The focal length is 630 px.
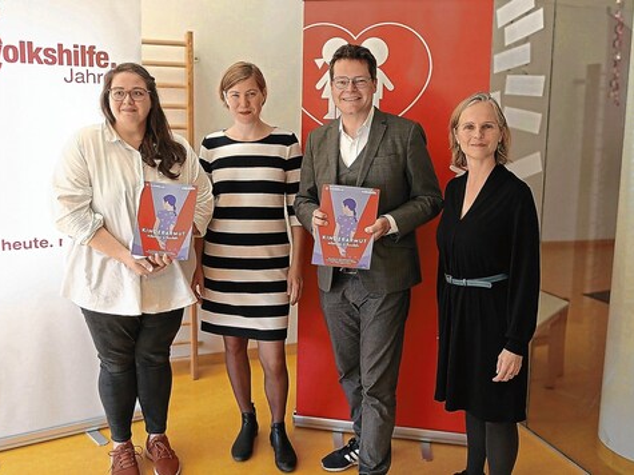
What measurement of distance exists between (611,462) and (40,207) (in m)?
2.86

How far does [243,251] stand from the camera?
8.96 ft

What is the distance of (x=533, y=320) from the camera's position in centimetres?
208

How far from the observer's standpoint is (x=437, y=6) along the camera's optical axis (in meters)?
2.77

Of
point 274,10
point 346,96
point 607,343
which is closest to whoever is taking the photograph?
point 346,96

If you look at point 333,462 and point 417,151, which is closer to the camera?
point 417,151

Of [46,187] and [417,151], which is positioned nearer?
[417,151]

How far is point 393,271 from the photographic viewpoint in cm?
249

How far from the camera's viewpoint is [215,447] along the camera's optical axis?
3.11 m

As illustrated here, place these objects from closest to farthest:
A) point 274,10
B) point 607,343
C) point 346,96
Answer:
point 346,96 < point 607,343 < point 274,10

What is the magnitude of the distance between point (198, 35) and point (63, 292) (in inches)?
74.9

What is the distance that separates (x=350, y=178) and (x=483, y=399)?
96 centimetres

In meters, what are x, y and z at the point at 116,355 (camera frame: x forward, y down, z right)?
(2.64, 0.48, -0.82)

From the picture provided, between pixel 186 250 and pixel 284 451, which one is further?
pixel 284 451

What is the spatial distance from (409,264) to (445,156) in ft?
2.04

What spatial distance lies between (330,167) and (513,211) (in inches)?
30.1

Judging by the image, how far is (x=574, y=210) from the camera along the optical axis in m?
3.27

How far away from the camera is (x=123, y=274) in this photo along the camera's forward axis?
8.23 ft

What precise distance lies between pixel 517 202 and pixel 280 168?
3.48ft

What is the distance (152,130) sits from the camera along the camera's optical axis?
255 cm

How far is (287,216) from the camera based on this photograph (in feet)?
9.79

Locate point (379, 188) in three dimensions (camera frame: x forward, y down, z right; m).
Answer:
(2.45, -0.19, 0.24)

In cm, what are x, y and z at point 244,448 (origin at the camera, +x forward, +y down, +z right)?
(299, 99, -34)
